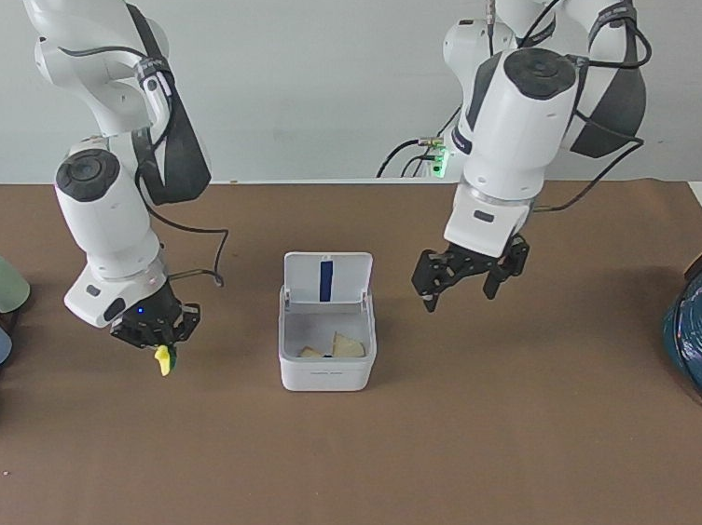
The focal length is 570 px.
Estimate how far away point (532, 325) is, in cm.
103.9
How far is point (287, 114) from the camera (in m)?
1.856
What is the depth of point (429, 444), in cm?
90.6
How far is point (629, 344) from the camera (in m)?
1.020
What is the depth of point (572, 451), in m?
0.901
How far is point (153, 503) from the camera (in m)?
0.843
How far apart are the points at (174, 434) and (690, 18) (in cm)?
181.5
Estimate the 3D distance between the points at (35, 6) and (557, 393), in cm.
94.7
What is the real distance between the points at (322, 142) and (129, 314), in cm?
135.3
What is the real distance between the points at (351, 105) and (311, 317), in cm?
105.6
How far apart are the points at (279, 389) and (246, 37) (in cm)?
112.8
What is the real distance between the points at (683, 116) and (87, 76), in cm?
189.2
